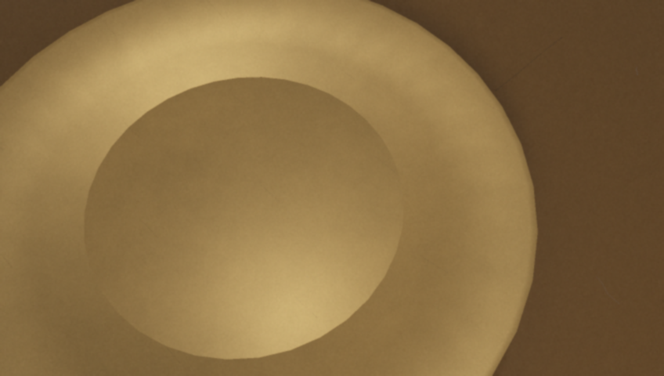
**Question:** What's the depth of the plate located at (x=258, y=198) in this frame?
1: 24.7 centimeters
2: 48.7 centimeters
**Answer:** 1: 24.7 centimeters

**Question:** What's the camera depth reading for pixel (x=258, y=146)?
1: 26.2 centimeters
2: 43.6 centimeters
**Answer:** 1: 26.2 centimeters

**Question:** Which one is farther, camera-wise: pixel (x=525, y=116) or pixel (x=214, y=255)?
1: pixel (x=214, y=255)
2: pixel (x=525, y=116)
**Answer:** 2: pixel (x=525, y=116)

**Question:** Which one is closer to the lens, pixel (x=352, y=9) or pixel (x=472, y=283), in this image?
1: pixel (x=352, y=9)
2: pixel (x=472, y=283)
**Answer:** 2: pixel (x=472, y=283)

**Question:** What's the distance from my viewpoint to pixel (x=632, y=111)?
1: 20.3 centimeters
2: 28.4 centimeters
**Answer:** 2: 28.4 centimeters

**Question:** Say whether pixel (x=312, y=81) is located less than 15 centimeters from the camera that shot this.
1: Yes
2: No
**Answer:** 2: No

